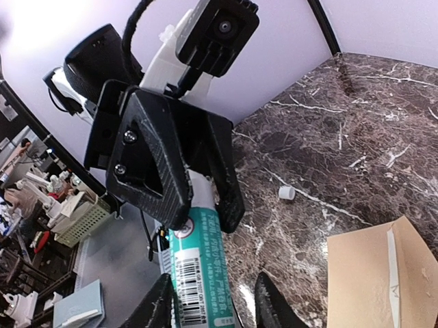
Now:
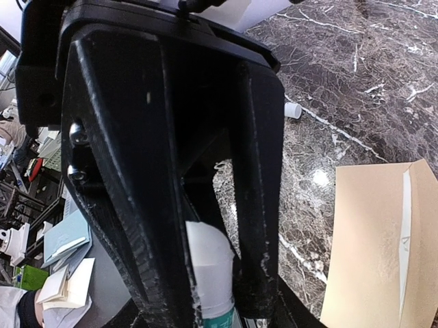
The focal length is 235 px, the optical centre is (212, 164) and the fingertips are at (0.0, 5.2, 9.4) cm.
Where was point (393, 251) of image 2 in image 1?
[384, 300]
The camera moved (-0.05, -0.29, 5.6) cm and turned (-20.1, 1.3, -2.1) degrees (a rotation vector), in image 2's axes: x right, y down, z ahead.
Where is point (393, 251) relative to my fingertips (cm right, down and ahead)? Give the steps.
In image 1: (384, 300)
Lens distortion: too large to triangulate
Depth ≈ 19.2 cm
Right of the camera ≈ 19.9 cm
Down from the camera ≈ 9.6 cm
Offset = (right, down, depth) − fingertips = (19.9, 9.6, 19.2) − (0.0, 5.2, 9.4) = (19.9, 4.4, 9.8) cm
Would the fingertips close on that exact spot? no
